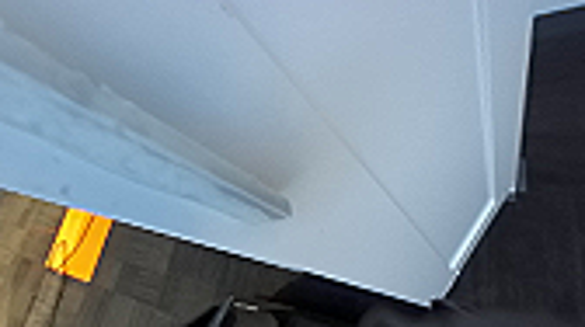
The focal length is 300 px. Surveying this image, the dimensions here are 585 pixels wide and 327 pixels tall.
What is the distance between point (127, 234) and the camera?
1.718 m

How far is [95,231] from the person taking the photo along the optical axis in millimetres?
1880

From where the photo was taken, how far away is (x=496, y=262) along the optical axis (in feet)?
2.641

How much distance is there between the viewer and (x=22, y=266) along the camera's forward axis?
2221 millimetres

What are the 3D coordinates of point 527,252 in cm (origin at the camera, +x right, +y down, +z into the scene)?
(62.4, 22.1, 77.6)

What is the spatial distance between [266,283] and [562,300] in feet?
2.808

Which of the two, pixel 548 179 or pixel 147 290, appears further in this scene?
pixel 147 290

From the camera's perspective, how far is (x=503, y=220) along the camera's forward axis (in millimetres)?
830

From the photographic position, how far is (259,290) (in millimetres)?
1158

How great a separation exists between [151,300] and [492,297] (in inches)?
53.63

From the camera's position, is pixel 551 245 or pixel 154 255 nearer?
pixel 551 245

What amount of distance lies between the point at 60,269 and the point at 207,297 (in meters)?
1.291

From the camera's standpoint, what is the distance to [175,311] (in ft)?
4.360

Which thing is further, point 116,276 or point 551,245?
point 116,276

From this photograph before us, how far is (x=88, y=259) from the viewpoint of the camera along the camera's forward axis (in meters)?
1.808

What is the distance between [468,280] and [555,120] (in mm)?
517

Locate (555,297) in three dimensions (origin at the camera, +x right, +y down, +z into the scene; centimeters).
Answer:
(64.4, 31.2, 71.8)
